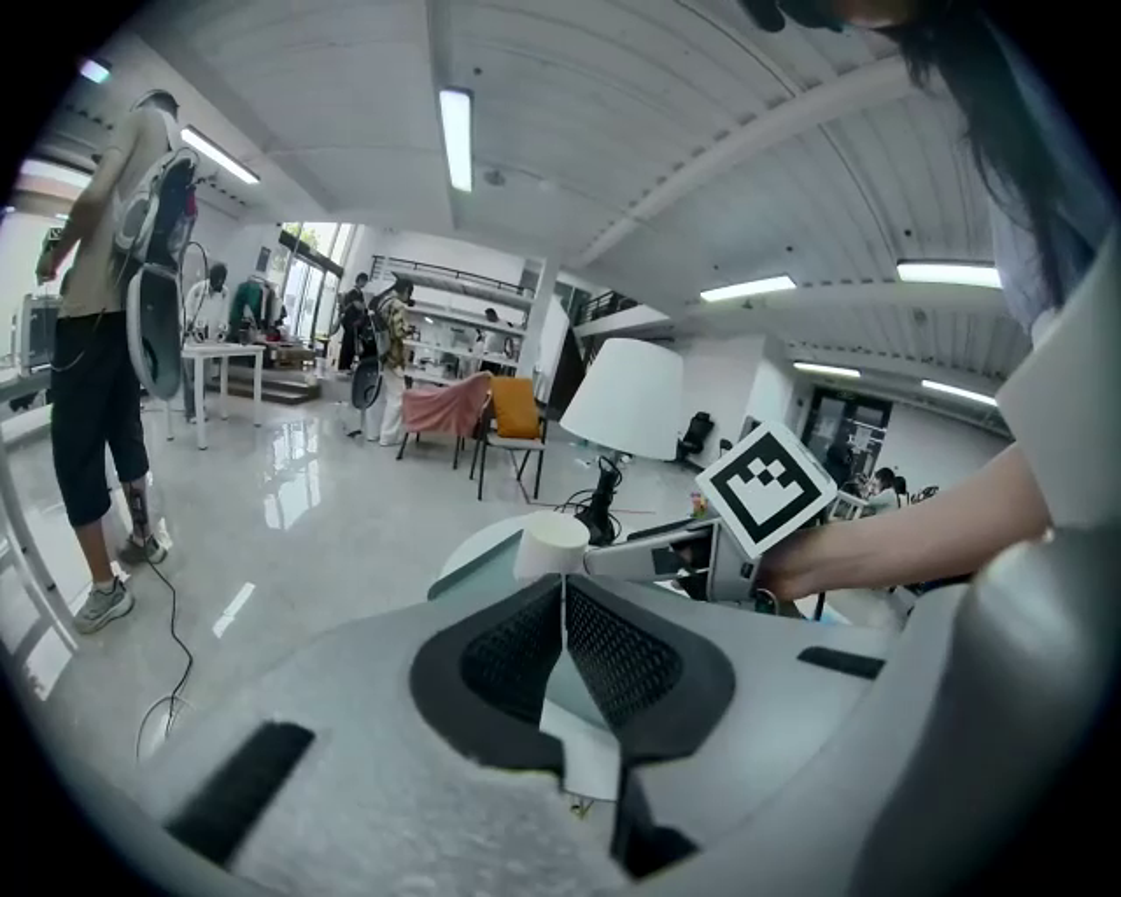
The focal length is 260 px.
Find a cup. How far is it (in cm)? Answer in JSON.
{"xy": [550, 547], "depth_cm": 28.4}
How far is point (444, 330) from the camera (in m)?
2.982
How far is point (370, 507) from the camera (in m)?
1.348
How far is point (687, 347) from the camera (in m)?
4.860
